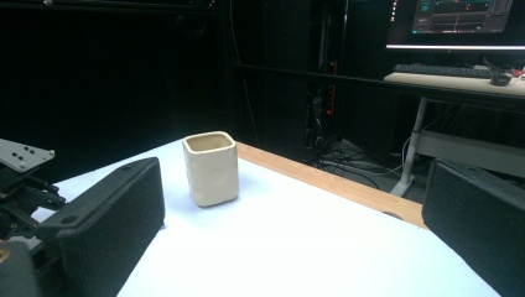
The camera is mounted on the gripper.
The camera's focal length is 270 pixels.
Let's figure out how wide the cup is. Answer in centimeters. Tell me briefly.
8.1 cm
distance from the monitor at pixel column 462, row 21 to the cup at pixel column 211, row 168 (centimeters)? Tell me briefly.
Around 152.8 cm.
Which one is less deep in the scene, the monitor or the cup? Answer in a sentence.
The cup is nearer the lens.
How long is the cup in actual size (centimeters)? Answer in a sentence.
That's around 13.1 cm.
